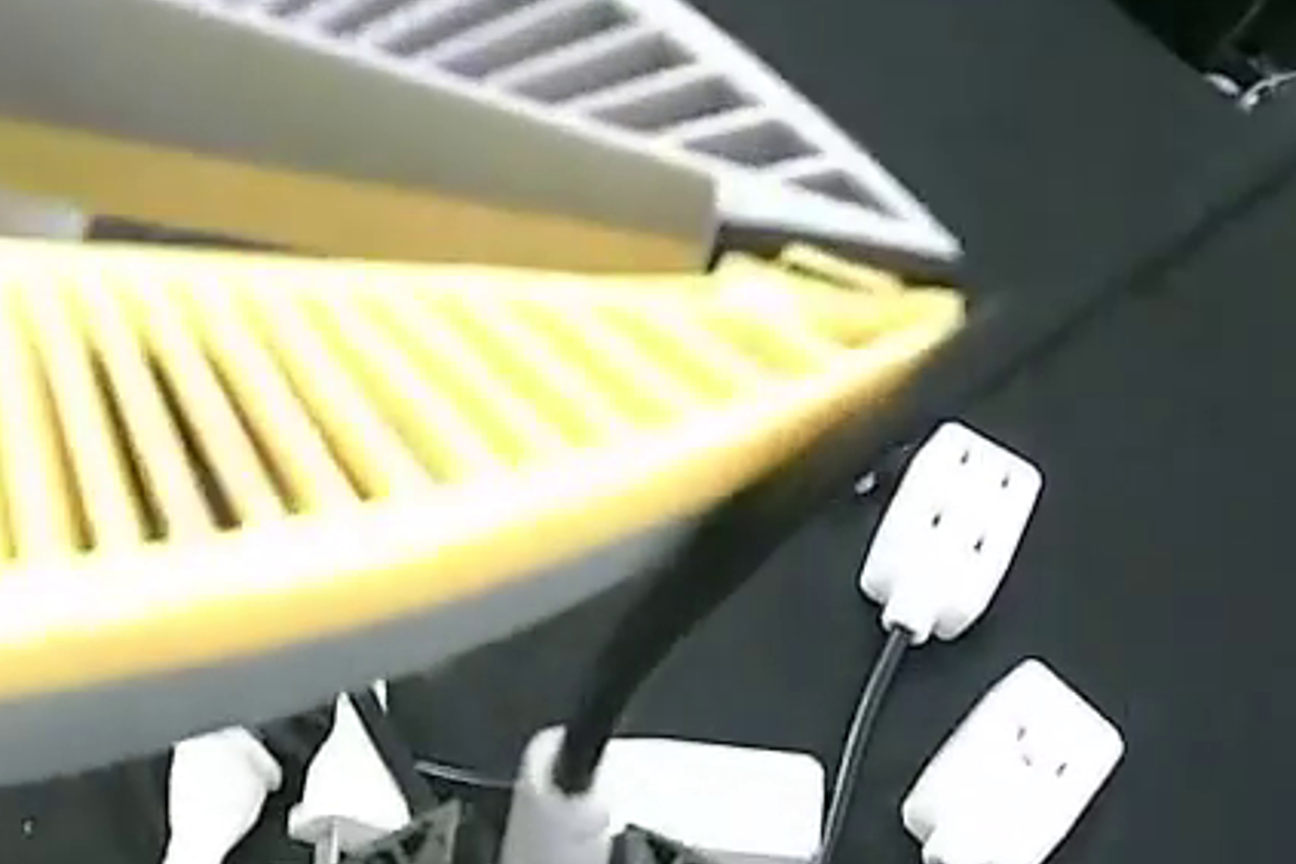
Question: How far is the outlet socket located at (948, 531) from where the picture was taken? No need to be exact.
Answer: 33 centimetres

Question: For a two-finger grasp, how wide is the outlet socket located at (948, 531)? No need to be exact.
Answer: 3 centimetres

